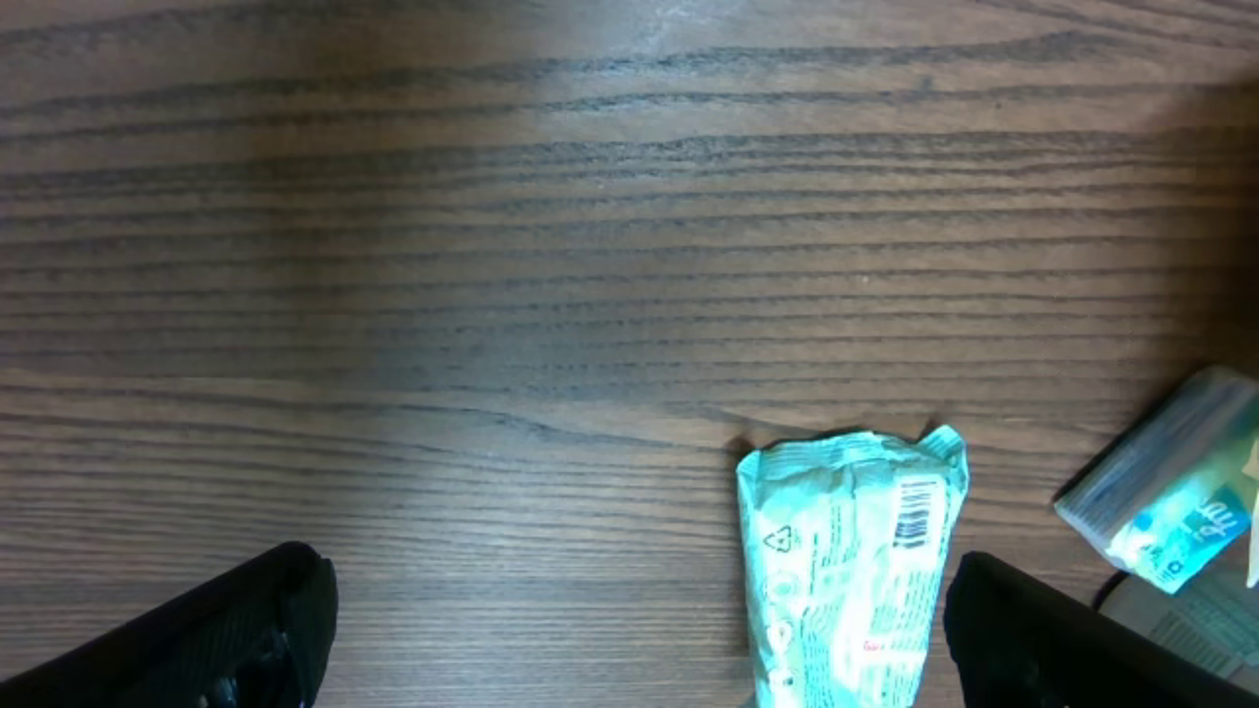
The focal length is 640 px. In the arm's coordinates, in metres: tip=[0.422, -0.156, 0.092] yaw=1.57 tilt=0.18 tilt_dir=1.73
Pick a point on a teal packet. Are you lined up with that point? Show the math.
Teal packet: at (850, 498)
Spot straight below the gripper: (569, 332)
Gap right in the image: about 0.085 m
Gap up in the image: about -0.053 m
Image right, in the arm's axes = (cos(yaw), sin(yaw)) = (cos(1.57), sin(1.57)) = (0.001, 1.000)
Image up, in the arm's axes = (-sin(yaw), cos(yaw)) = (-1.000, 0.001)
Move = gap right * image right + gap up * image up = 0.085 * (0.001, 1.000) + (-0.053) * (-1.000, 0.001) = (0.053, 0.085) m
New position = tip + move = (0.422, -0.156) + (0.053, 0.085) = (0.475, -0.071) m
Distance to move = sqrt(0.053^2 + 0.085^2) = 0.100 m
Lined up (within 0.02 m)? 0.100 >= 0.02, so no
